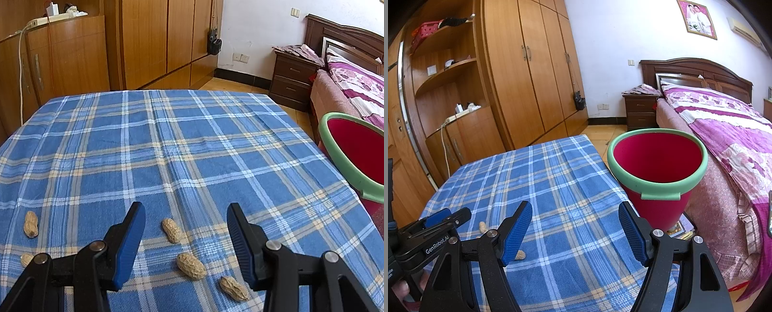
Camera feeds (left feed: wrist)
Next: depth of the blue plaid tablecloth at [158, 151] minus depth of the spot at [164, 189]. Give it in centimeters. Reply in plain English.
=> Relative to the spot at [164, 189], the blue plaid tablecloth at [158, 151] is further back by 5.2 cm.
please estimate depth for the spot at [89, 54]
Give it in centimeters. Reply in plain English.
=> From the lens, the spot at [89, 54] is about 69.3 cm away.
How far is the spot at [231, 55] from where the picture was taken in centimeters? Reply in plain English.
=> The spot at [231, 55] lies at roughly 206.0 cm from the camera.
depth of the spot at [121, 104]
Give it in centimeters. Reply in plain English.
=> The depth of the spot at [121, 104] is 38.9 cm.
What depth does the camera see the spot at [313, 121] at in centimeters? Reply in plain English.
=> Looking through the camera, the spot at [313, 121] is about 147.1 cm away.
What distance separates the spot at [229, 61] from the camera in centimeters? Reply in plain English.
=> The camera is separated from the spot at [229, 61] by 211.1 cm.
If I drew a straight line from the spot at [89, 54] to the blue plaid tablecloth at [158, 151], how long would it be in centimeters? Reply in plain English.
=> The distance from the spot at [89, 54] to the blue plaid tablecloth at [158, 151] is 69.6 cm.
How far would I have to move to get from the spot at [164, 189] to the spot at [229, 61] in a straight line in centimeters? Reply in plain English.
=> Straight-line distance, the spot at [164, 189] to the spot at [229, 61]: 223.5 cm.
